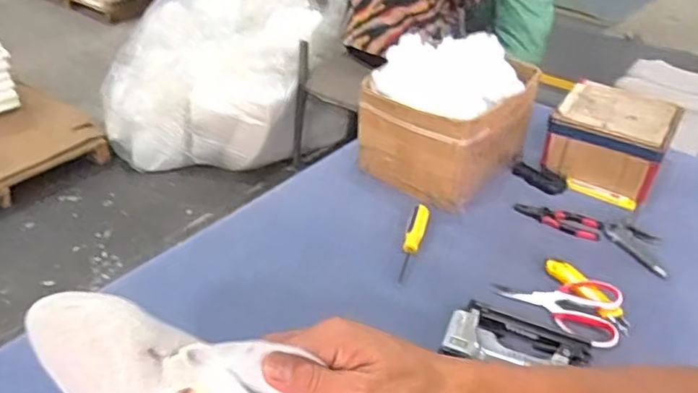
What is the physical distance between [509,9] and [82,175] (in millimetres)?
2009

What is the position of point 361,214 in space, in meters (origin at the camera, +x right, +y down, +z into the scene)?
(0.024, 0.035, 1.084)

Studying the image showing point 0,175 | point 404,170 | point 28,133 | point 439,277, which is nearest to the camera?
point 439,277

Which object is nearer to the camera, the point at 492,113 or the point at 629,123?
the point at 492,113

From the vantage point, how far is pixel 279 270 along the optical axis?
947 millimetres

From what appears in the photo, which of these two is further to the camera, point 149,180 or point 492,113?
point 149,180

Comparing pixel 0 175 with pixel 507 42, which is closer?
pixel 0 175

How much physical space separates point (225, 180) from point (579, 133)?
1.693 m

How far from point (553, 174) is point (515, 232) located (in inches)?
7.82

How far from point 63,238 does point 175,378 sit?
2.091 m

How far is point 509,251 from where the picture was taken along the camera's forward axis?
3.248 feet

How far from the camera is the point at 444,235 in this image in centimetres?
101.7

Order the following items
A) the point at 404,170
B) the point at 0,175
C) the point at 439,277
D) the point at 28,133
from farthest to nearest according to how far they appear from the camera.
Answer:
the point at 28,133 → the point at 0,175 → the point at 404,170 → the point at 439,277

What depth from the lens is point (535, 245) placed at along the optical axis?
100.9 centimetres

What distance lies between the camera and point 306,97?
8.151ft

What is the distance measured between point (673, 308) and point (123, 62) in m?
2.347

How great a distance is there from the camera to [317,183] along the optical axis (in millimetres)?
1151

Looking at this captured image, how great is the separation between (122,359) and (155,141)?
87.41 inches

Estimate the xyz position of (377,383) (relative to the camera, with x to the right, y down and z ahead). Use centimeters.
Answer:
(1.7, 11.1, 33.7)

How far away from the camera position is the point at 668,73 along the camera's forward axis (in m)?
2.399

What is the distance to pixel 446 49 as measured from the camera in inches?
43.92

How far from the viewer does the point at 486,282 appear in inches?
36.38

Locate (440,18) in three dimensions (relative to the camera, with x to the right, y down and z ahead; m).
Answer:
(0.356, -0.693, 2.218)
